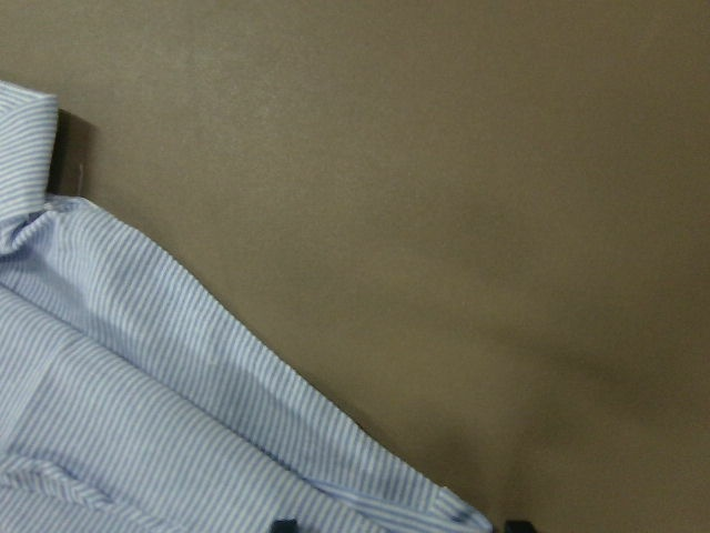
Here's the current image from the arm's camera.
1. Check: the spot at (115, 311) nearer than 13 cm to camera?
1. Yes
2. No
2
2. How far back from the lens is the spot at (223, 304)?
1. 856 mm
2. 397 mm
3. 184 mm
3
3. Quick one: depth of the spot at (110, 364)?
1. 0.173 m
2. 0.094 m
1
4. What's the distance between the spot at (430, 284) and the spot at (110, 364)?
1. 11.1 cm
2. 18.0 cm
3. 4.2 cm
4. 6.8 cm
1
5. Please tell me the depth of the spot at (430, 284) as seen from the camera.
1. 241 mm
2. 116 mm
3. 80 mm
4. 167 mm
4
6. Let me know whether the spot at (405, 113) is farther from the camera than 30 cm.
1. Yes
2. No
2
